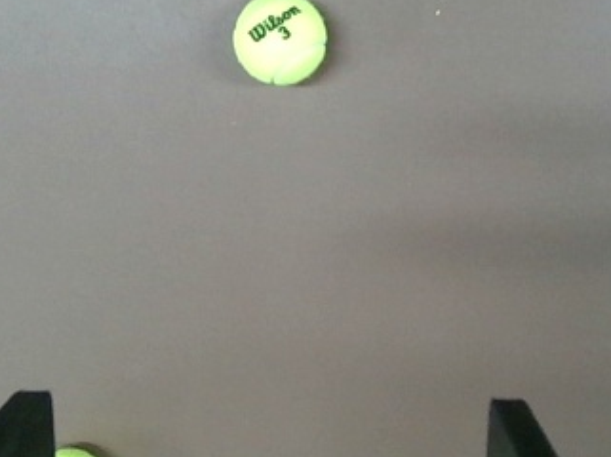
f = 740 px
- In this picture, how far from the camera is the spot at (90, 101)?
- 59.5 centimetres
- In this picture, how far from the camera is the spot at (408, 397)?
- 64.3 centimetres
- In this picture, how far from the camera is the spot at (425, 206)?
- 60.0 centimetres
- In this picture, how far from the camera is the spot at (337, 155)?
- 59.4 centimetres
